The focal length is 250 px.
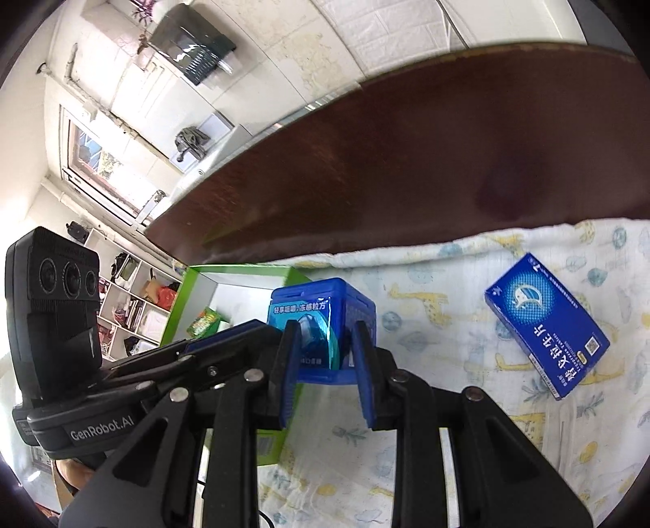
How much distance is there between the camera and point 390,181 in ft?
0.617

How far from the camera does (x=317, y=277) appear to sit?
0.977ft

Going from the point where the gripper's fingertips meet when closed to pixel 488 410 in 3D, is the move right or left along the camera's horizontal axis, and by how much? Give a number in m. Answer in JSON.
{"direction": "right", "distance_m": 0.049}

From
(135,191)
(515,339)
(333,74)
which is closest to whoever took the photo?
(515,339)

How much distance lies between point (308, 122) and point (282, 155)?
1.72 inches

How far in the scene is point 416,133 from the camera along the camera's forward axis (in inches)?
5.61

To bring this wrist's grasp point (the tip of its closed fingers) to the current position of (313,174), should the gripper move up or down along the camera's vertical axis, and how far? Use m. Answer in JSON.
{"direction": "up", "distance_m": 0.114}

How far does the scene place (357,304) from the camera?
0.141 meters

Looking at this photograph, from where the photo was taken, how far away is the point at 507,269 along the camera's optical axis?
0.172 m

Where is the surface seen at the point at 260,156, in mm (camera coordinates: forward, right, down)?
(196, -58, -94)

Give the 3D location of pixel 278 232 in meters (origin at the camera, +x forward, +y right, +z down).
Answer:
(0.304, -0.060, -0.041)

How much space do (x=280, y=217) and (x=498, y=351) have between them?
0.253m

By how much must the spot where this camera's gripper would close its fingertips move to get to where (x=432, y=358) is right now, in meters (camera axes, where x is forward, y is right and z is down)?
(0.051, 0.085, 0.039)

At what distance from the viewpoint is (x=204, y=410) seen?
64 mm

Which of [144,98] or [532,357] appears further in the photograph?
[144,98]

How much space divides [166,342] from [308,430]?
325 mm

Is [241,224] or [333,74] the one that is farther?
[333,74]

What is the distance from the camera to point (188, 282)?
41.4cm

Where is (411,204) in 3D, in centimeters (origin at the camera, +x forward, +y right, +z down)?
(20.3, 7.3, -5.3)

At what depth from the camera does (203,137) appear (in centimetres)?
73.8

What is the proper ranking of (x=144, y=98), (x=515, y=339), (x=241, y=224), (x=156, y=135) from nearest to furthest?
1. (x=515, y=339)
2. (x=241, y=224)
3. (x=144, y=98)
4. (x=156, y=135)

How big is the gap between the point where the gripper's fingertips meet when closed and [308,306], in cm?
1.9

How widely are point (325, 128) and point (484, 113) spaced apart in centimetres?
11.0

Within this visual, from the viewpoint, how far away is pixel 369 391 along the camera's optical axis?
2.94 inches

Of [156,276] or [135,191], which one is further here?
[156,276]

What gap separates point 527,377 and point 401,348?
0.373 ft

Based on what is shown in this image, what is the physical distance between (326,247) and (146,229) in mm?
378
